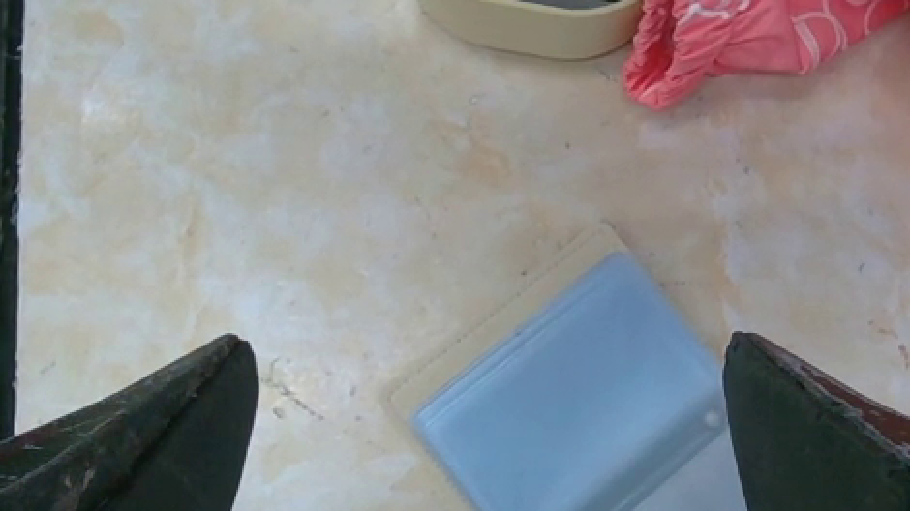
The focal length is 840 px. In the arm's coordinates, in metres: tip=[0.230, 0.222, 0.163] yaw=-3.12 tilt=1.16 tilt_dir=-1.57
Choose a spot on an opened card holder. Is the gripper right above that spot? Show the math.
Opened card holder: at (579, 451)
Spot straight below the gripper: (481, 421)
Gap right in the picture ≈ 0.034 m
Gap up in the picture ≈ -0.010 m
Picture right, in the arm's axes = (cos(yaw), sin(yaw)) = (cos(-3.12), sin(-3.12)) = (-1.000, -0.022)
Picture up, in the arm's axes = (-sin(yaw), cos(yaw)) = (0.022, -1.000)
Move = gap right × picture right + gap up × picture up = 0.034 × (-1.000, -0.022) + (-0.010) × (0.022, -1.000) = (-0.034, 0.009) m
Goal = tip + move = (0.230, 0.222) + (-0.034, 0.009) = (0.196, 0.231) m
Distance to move = √((-0.034)² + 0.009²) = 0.035 m
Lined up (within 0.02 m)? 0.035 ≥ 0.02, so no
